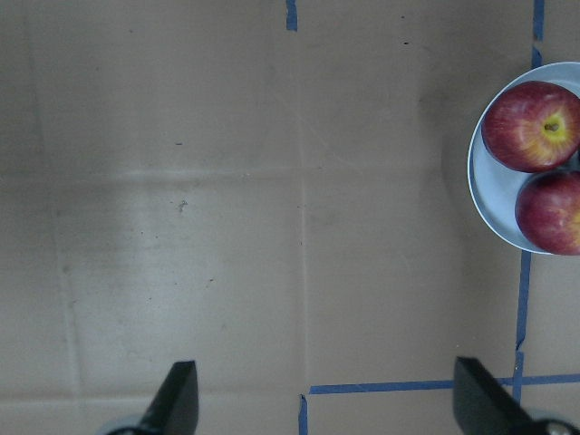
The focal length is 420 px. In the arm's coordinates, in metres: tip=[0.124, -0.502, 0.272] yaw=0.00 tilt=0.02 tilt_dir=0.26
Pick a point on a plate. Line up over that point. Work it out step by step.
Plate: at (496, 185)
Going straight down, the gripper lands at: (300, 248)
Error right in the image: about 0.196 m
Error up in the image: about 0.062 m
Image right, in the arm's axes = (cos(yaw), sin(yaw)) = (cos(0.00), sin(0.00)) = (1.000, 0.000)
Image up, in the arm's axes = (-sin(yaw), cos(yaw)) = (0.000, 1.000)
Move = error right * image right + error up * image up = 0.196 * (1.000, 0.000) + 0.062 * (0.000, 1.000) = (0.196, 0.062) m
New position = tip + move = (0.124, -0.502) + (0.196, 0.062) = (0.320, -0.440) m
Length of the move = sqrt(0.196^2 + 0.062^2) = 0.206 m
Lined up to begin with (within 0.02 m)? 0.206 >= 0.02, so no
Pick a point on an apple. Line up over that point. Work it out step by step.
Apple: at (530, 126)
Going straight down, the gripper lands at: (300, 248)
Error right in the image: about 0.190 m
Error up in the image: about 0.112 m
Image right, in the arm's axes = (cos(yaw), sin(yaw)) = (cos(0.00), sin(0.00)) = (1.000, 0.000)
Image up, in the arm's axes = (-sin(yaw), cos(yaw)) = (0.000, 1.000)
Move = error right * image right + error up * image up = 0.190 * (1.000, 0.000) + 0.112 * (0.000, 1.000) = (0.190, 0.112) m
New position = tip + move = (0.124, -0.502) + (0.190, 0.112) = (0.314, -0.390) m
Length of the move = sqrt(0.190^2 + 0.112^2) = 0.221 m
Lined up to begin with (within 0.02 m)? 0.221 >= 0.02, so no
